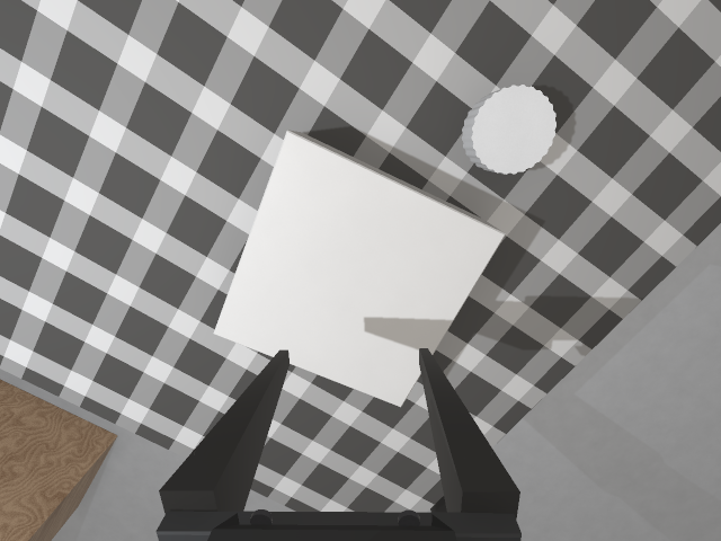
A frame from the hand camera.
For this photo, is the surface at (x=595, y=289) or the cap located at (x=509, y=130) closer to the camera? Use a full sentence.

Between the surface at (x=595, y=289) and the cap located at (x=509, y=130), the one that comes first in depth is the cap located at (x=509, y=130).

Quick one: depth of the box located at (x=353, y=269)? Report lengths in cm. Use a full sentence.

The distance between the lens and the box located at (x=353, y=269) is 20.5 cm.

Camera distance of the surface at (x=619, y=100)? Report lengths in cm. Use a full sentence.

In this image, the depth of the surface at (x=619, y=100) is roughly 21.3 cm.

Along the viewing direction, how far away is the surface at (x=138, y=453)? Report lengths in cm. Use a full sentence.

The camera sees the surface at (x=138, y=453) at a depth of 134.0 cm.

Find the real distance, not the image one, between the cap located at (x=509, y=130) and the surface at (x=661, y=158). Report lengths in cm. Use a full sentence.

The surface at (x=661, y=158) lies at a distance from the cap located at (x=509, y=130) of about 10.6 cm.

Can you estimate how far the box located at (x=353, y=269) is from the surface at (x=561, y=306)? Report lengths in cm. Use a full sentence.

The estimated distance from the box located at (x=353, y=269) to the surface at (x=561, y=306) is 15.7 cm.

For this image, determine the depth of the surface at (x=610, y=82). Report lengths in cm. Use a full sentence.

In camera coordinates, the surface at (x=610, y=82) has a depth of 21.0 cm.

